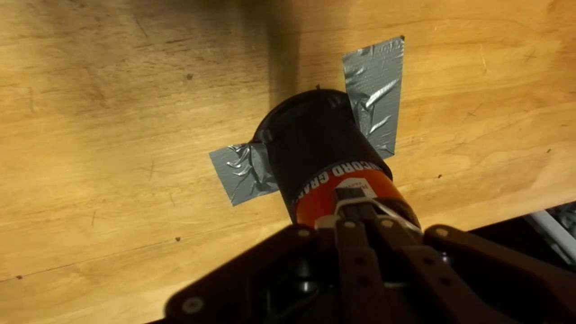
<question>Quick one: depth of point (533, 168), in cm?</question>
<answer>Roughly 43.6 centimeters.</answer>
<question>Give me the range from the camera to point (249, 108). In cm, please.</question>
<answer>Roughly 24.3 centimeters.</answer>
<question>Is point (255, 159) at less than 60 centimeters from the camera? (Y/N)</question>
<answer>Y.</answer>
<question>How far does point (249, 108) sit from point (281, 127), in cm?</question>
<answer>Roughly 2.9 centimeters.</answer>
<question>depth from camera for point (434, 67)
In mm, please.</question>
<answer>Roughly 270 millimeters.</answer>
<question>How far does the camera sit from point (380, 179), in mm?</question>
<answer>Roughly 211 millimeters.</answer>
